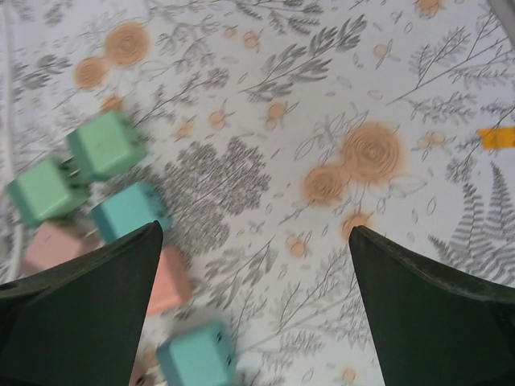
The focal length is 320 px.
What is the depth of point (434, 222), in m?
0.226
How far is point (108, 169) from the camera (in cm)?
23.8
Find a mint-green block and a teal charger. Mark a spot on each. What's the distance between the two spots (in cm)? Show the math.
Mint-green block: pixel (106, 146), depth ≈ 23.6 cm
Teal charger: pixel (137, 207), depth ≈ 23.0 cm
Difference across the image ≈ 5.2 cm
Depth difference = 23.6 − 23.0 = 0.6 cm
Straight-line distance = √(difference across the image² + depth difference²) = √(5.2² + 0.6²) = 5.2 cm
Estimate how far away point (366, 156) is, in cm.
23.5
